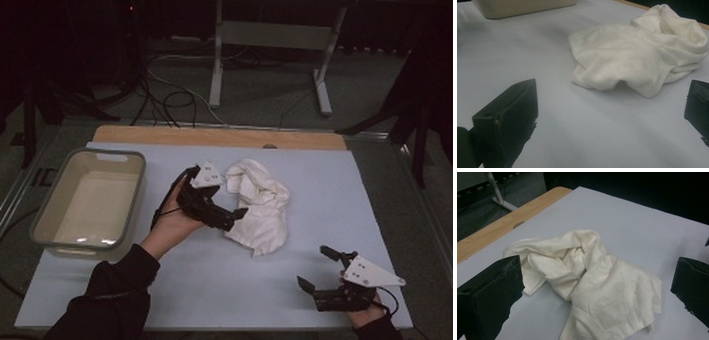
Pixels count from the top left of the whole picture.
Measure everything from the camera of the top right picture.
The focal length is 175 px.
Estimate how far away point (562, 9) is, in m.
0.46
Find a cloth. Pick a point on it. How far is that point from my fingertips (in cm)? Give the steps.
Where the fingertips would meet: pixel (607, 88), depth ≈ 11.2 cm
Cloth: pixel (640, 57), depth ≈ 19.5 cm
Forward = object depth - fingertip depth = 19.5 - 11.2 = 8.3 cm
Right of the fingertips ≈ 4.4 cm
Down from the fingertips ≈ -2.9 cm
Total distance = sqrt(forward^2 + right^2 + down^2) = sqrt(8.3^2 + 4.4^2 + (-2.9)^2) = 9.8 cm
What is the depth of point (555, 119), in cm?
18.4
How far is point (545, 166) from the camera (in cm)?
14.6
